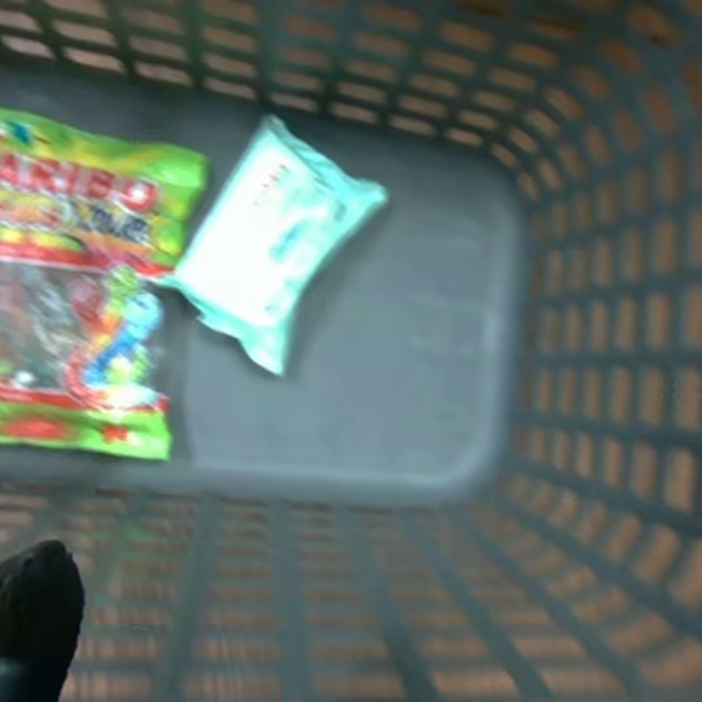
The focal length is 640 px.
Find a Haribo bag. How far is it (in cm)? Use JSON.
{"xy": [59, 203], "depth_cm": 33.3}
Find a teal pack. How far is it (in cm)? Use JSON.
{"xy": [293, 207], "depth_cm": 36.0}
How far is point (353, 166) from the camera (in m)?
0.398
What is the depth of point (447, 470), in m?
0.401
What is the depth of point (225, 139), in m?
0.377
